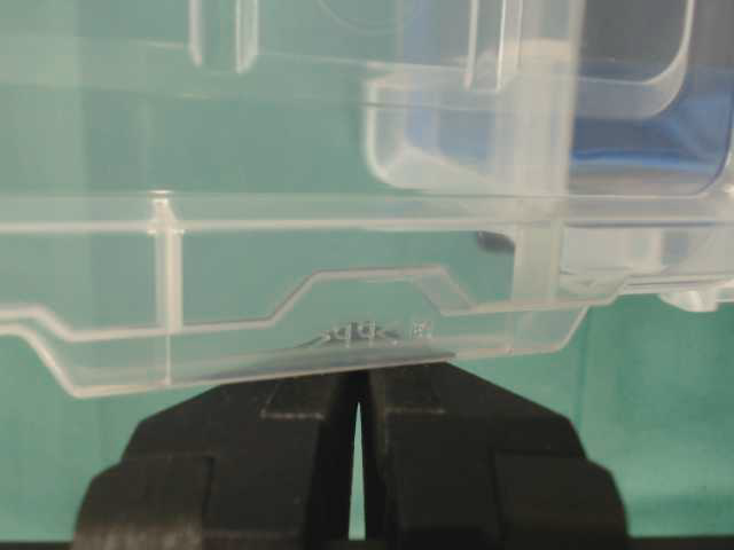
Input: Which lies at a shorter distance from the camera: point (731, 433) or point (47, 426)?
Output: point (47, 426)
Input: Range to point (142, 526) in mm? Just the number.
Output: 69
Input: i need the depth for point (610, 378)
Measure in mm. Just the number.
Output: 406
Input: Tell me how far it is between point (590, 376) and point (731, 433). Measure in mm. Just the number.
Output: 102
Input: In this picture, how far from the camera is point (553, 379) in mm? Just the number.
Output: 397
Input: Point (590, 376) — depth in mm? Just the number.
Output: 403
